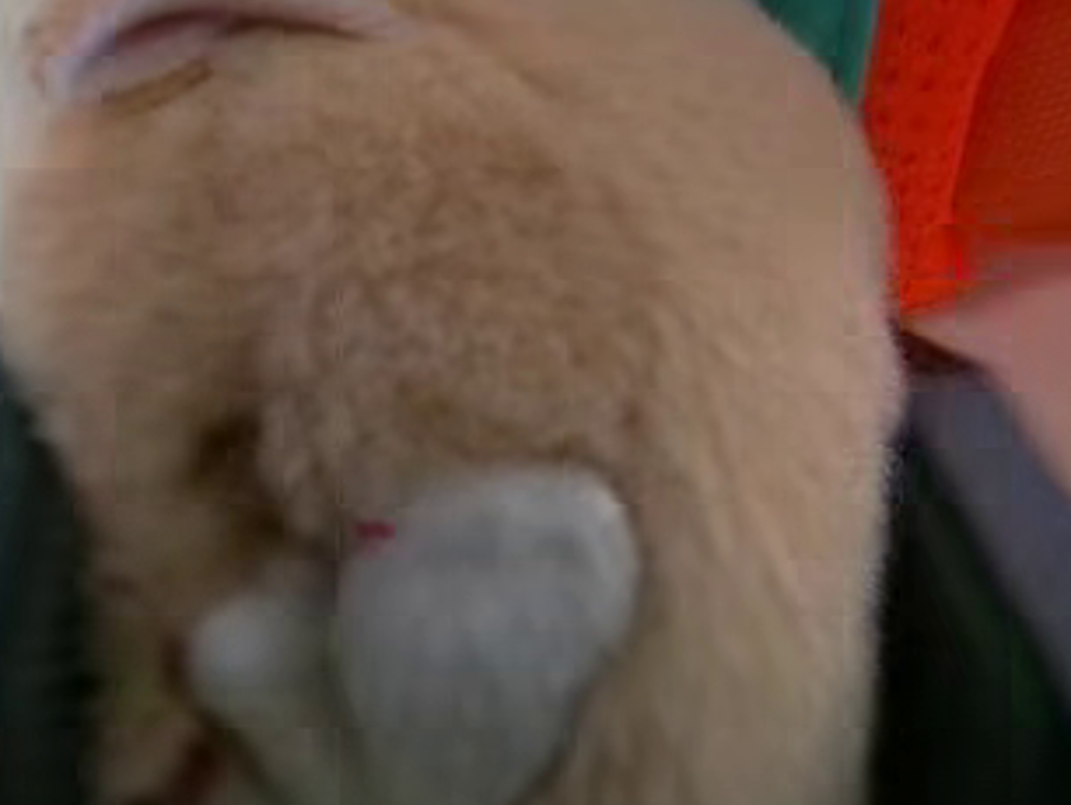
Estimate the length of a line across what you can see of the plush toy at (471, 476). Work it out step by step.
Physical size ~ 4.2 cm
Opposite edges: (71, 476), (883, 476)
Apparent size = 883 - 71 = 812 px
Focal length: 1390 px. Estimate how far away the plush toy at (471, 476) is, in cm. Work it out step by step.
Depth = focal length * physical size / apparent size = 1390 * 4.2 / 812 = 7.2 cm
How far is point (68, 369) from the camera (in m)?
0.07
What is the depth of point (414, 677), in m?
0.07
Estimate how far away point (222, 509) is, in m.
0.07
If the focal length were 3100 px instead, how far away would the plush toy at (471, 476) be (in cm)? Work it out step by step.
Depth = focal length * physical size / apparent size = 3100 * 4.2 / 812 = 16.0 cm
